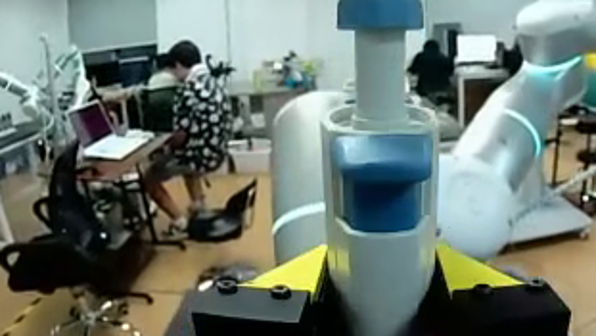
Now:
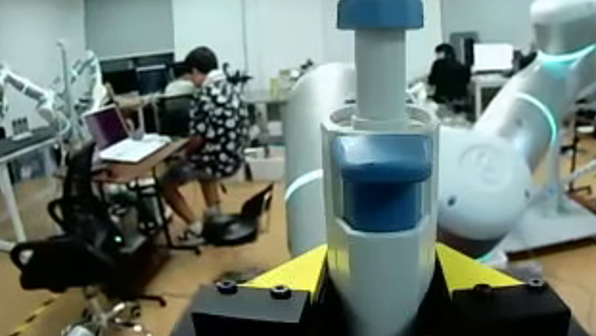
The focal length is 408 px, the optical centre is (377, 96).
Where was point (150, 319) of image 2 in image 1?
[137, 317]
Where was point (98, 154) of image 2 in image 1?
[83, 152]
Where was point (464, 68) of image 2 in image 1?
[447, 59]
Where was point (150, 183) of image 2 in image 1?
[134, 178]
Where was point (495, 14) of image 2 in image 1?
[478, 5]
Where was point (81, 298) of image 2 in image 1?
[69, 297]
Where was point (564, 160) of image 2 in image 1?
[547, 152]
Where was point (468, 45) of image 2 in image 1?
[451, 36]
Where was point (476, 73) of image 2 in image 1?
[459, 65]
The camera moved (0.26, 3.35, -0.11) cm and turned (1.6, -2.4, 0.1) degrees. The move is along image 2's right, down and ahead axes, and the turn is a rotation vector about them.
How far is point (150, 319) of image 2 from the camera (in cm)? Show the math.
Match in image 1: (137, 317)
Lens distortion: too large to triangulate
Estimated depth ≈ 155.2 cm
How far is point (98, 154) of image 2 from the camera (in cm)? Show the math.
Match in image 1: (83, 152)
Lens distortion: too large to triangulate
Estimated depth ≈ 175.5 cm
